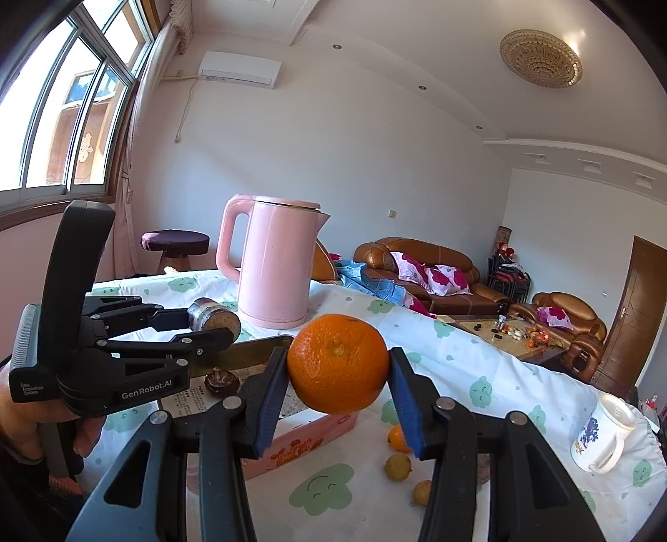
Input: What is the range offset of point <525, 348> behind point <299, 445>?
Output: 123 cm
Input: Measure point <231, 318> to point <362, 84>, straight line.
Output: 317 cm
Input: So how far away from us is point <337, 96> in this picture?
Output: 224 cm
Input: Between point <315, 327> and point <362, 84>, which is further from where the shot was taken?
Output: Point <362, 84>
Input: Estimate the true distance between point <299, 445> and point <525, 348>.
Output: 187 cm
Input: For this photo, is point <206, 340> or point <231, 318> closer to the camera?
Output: Point <206, 340>
